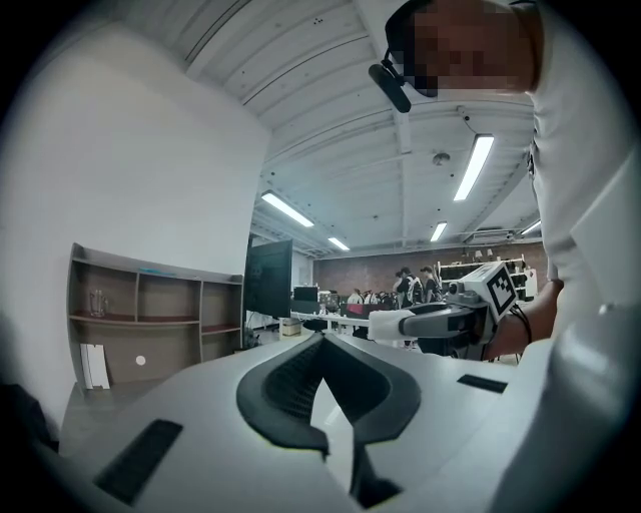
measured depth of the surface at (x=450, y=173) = 1.72 metres
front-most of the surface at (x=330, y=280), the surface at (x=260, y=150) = The surface at (x=260, y=150)
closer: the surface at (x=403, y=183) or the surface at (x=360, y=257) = The surface at (x=403, y=183)
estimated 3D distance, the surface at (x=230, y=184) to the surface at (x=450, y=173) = 2.90 metres
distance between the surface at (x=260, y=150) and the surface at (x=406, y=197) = 2.22 metres
